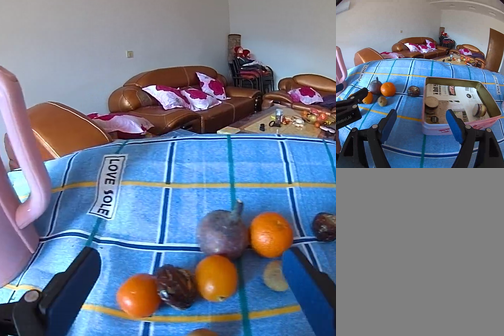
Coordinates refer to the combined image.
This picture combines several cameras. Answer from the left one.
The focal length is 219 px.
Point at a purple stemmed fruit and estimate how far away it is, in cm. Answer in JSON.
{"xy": [222, 233], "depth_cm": 18.2}
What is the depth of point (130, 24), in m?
2.023
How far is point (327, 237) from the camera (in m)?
0.201
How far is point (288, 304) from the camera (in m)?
0.152
